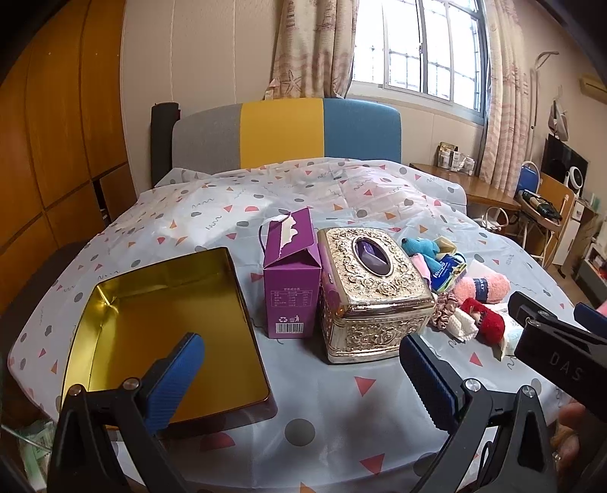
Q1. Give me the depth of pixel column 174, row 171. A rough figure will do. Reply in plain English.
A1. Depth: 0.97m.

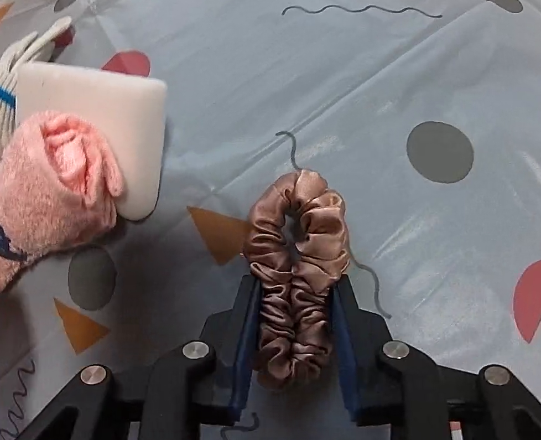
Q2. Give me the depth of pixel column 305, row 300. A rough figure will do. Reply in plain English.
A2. Depth: 0.11m.

